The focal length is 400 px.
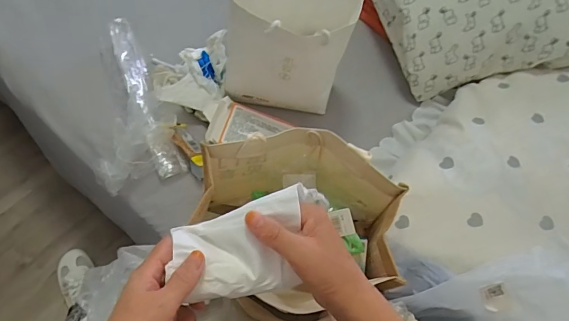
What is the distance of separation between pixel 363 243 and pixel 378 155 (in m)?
0.266

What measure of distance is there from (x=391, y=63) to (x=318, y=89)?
228 mm

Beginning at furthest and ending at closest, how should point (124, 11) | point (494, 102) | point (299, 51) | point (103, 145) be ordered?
point (124, 11) → point (494, 102) → point (103, 145) → point (299, 51)

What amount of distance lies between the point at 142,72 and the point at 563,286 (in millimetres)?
706

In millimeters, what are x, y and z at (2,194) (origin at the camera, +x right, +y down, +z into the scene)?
(-822, 100, 1096)

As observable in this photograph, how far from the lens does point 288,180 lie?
613 millimetres

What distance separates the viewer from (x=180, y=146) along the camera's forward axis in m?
0.684

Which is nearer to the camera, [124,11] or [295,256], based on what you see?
[295,256]

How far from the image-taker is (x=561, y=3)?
0.733 m

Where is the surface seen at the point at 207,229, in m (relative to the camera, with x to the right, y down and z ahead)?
(-0.070, 0.063, 0.355)

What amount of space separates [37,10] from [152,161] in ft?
1.459

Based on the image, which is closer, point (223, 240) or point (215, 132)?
point (223, 240)

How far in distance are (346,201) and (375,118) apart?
1.009ft

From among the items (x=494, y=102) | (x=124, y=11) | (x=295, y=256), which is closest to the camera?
(x=295, y=256)

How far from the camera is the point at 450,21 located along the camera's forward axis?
75.7 cm

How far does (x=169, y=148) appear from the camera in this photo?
0.683 m

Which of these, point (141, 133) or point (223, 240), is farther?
point (141, 133)

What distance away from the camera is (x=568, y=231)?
0.627 meters

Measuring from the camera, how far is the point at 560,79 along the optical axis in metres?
0.774

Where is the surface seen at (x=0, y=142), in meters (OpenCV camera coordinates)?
(-0.858, -0.054, 1.146)

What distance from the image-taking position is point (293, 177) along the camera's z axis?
2.003 feet

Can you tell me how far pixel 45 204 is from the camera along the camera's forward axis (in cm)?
106.8

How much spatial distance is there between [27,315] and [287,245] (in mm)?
997
